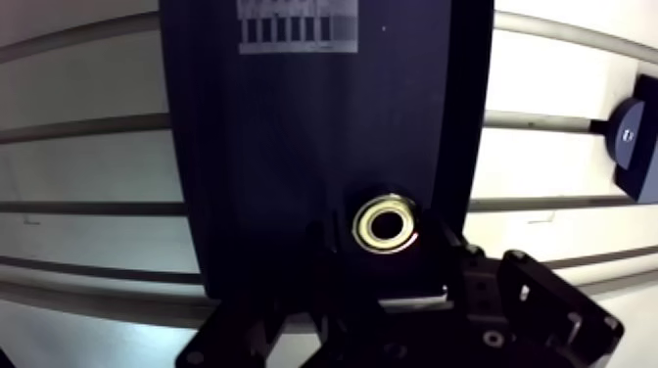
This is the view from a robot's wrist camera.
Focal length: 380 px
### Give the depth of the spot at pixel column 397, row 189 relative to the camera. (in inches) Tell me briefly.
Depth: 7.1 inches.

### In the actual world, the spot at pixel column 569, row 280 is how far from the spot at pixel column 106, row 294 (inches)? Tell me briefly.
It comes to 13.2 inches.

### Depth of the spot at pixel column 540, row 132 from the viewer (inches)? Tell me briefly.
6.8 inches or so.

